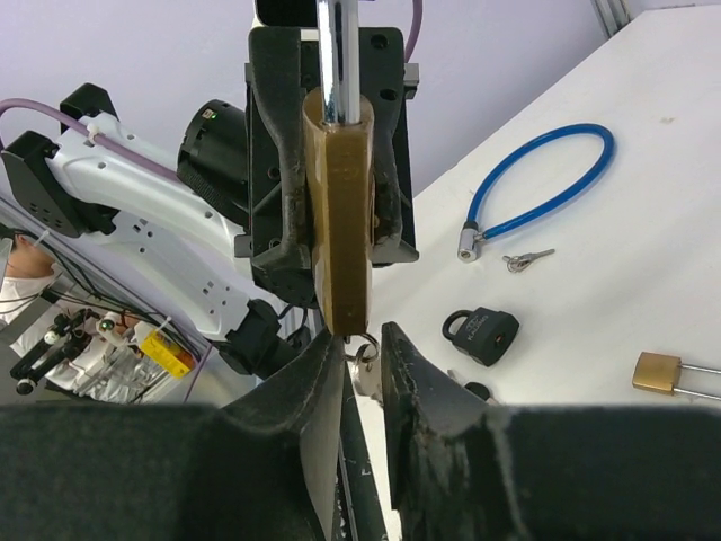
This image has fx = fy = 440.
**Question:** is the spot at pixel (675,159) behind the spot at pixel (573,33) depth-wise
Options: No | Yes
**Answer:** No

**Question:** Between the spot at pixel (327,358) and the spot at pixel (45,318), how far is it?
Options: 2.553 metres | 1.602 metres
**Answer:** 1.602 metres

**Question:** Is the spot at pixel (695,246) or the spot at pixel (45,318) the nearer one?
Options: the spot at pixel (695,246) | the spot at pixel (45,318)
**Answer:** the spot at pixel (695,246)

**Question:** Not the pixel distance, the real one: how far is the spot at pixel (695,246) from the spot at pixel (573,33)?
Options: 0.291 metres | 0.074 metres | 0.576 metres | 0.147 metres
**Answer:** 0.576 metres

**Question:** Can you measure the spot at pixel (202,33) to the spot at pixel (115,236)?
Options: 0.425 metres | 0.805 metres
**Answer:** 0.425 metres

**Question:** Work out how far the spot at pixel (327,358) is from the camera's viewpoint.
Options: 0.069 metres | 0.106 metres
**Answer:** 0.106 metres

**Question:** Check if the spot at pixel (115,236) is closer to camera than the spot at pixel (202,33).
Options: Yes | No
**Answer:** Yes

